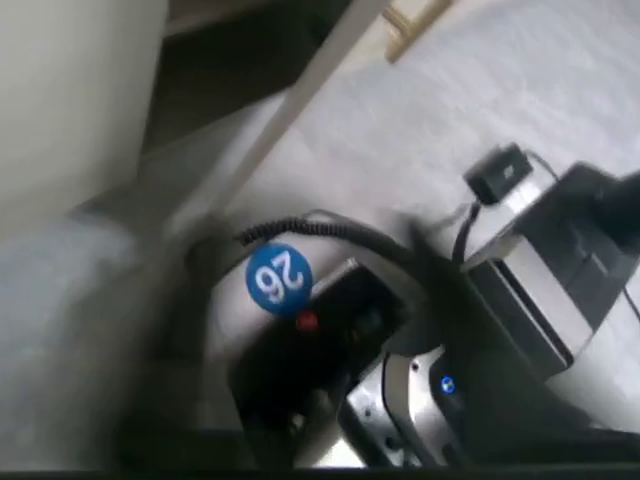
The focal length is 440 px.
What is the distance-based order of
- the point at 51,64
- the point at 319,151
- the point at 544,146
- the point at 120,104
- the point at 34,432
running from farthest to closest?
1. the point at 544,146
2. the point at 319,151
3. the point at 34,432
4. the point at 120,104
5. the point at 51,64

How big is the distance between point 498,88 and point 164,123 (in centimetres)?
108.4

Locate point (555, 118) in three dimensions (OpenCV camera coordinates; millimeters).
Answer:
(803, -417, 1538)

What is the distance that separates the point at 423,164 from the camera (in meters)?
1.131

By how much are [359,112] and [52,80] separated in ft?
2.586

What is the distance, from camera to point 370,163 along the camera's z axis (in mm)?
1029

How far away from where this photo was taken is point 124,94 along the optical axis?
0.433 m

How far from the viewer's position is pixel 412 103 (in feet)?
3.754

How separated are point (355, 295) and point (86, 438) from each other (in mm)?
464

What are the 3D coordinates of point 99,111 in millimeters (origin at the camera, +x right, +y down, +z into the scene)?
(-229, -134, 430)

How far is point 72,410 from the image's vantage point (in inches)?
24.37

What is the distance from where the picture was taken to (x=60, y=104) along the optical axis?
0.373m

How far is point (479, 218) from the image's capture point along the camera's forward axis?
1.173m

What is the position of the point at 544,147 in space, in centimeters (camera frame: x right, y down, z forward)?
(73.6, -30.5, 147.6)

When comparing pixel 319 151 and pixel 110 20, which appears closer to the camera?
pixel 110 20

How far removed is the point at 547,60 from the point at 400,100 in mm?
783

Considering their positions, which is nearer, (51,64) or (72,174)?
(51,64)

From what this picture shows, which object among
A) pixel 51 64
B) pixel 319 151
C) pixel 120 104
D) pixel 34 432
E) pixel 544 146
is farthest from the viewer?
pixel 544 146

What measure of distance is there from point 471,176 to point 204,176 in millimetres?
742

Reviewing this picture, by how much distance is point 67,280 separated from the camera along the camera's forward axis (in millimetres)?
653

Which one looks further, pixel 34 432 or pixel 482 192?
pixel 482 192

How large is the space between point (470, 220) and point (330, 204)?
0.417 meters

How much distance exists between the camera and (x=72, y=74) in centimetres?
34.8
